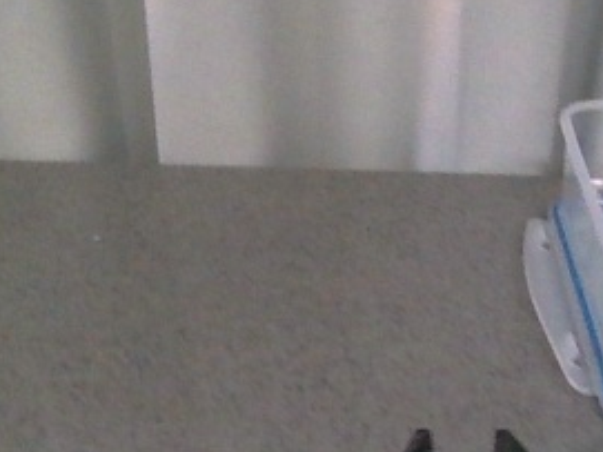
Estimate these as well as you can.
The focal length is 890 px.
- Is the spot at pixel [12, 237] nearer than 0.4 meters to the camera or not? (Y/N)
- N
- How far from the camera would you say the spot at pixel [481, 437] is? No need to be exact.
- Approximately 0.39 meters
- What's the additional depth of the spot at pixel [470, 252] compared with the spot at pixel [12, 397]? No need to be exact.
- Approximately 0.09 meters
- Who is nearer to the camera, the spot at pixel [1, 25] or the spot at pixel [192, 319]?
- The spot at pixel [192, 319]
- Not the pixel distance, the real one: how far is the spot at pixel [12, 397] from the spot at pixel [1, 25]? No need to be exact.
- Approximately 0.26 meters
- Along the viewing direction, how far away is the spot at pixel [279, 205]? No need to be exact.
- Approximately 0.57 meters
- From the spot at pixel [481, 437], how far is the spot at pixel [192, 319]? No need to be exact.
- Approximately 0.17 meters
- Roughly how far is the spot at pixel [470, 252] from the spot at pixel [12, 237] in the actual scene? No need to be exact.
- Approximately 0.28 meters
